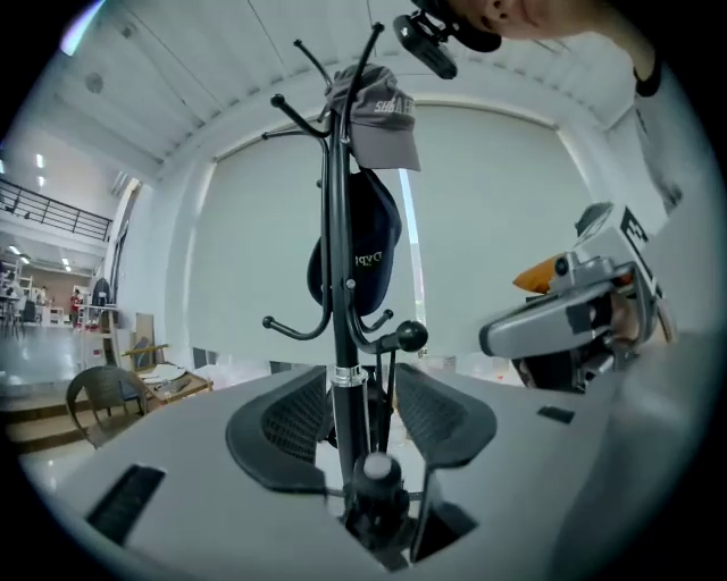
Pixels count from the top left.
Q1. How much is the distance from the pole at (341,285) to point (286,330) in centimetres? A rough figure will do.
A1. It's about 12 cm.

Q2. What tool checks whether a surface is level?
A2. A spirit level

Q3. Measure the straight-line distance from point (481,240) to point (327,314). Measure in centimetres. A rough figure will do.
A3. Close to 92 cm.

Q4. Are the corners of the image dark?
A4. Yes, the wide round lens view leaves the corners black.

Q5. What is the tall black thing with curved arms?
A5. A coat rack

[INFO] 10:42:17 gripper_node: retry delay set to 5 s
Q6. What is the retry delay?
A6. The retry delay is set to 5 s.

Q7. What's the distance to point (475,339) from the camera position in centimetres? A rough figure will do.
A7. Its depth is about 74 cm.

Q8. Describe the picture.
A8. A fisheye view shows a black stand with caps hanging on it in a bright white room, with a gripper device on the right and part of a person at the top.

